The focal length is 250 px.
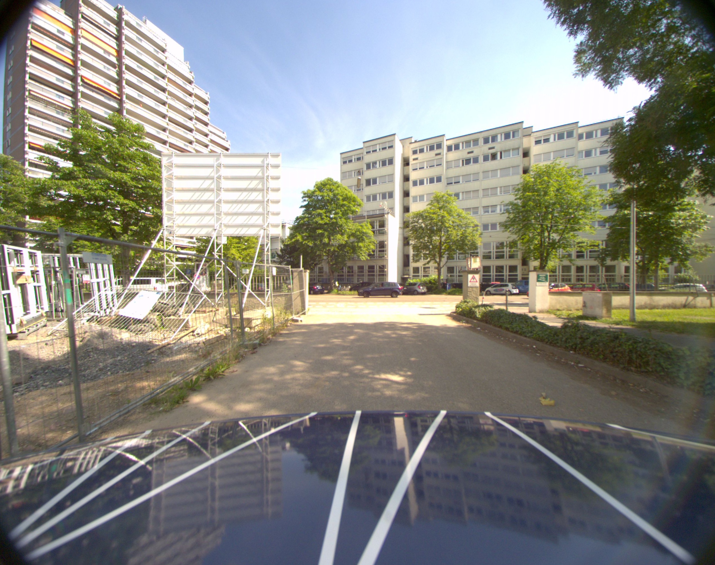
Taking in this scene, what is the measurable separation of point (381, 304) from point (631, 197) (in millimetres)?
14318

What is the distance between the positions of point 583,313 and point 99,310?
59.2 ft

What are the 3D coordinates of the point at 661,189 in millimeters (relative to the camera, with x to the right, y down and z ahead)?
(6042, -1903, 5015)

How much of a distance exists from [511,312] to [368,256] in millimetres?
27137

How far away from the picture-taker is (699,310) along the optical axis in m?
11.0

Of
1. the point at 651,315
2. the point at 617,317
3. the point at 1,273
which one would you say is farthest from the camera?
the point at 651,315

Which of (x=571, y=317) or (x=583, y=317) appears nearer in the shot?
(x=583, y=317)

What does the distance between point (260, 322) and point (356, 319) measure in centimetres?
393

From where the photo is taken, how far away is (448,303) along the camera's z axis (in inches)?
746

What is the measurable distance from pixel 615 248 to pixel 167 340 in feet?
151

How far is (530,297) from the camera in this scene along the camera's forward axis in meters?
11.2

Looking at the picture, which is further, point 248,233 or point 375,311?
point 375,311

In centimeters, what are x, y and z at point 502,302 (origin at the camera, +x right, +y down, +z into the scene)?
(1149, 135, 2011)

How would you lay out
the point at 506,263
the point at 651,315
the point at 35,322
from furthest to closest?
the point at 506,263, the point at 651,315, the point at 35,322

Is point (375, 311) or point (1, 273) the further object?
point (375, 311)

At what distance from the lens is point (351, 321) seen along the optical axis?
10.1 metres

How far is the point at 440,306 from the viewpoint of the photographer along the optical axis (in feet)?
57.0

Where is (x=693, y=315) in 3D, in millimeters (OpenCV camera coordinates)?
(13523, 1207, 10164)

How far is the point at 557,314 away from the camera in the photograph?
10.7 meters

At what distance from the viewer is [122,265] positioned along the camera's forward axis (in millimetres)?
2859

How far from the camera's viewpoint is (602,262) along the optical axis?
109 feet

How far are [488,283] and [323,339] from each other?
115ft

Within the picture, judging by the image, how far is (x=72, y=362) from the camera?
4.76m
